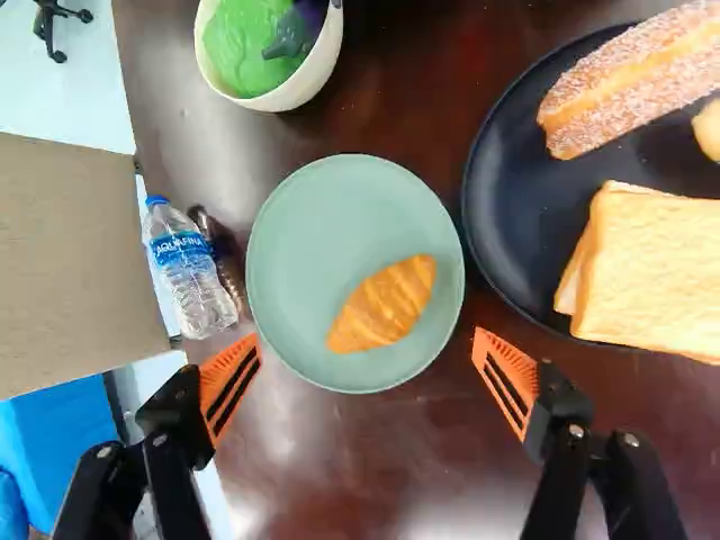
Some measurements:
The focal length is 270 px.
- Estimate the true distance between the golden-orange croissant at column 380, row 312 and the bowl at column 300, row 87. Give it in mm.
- 232 mm.
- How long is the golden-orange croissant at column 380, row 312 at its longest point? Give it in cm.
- 11.8 cm.
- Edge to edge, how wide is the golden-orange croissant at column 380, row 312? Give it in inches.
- 2.5 in.
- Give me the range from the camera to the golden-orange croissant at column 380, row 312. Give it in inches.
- 9.8 in.
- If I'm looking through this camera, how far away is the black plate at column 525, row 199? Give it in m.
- 0.238 m.
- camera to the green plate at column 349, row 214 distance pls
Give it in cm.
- 29.7 cm.
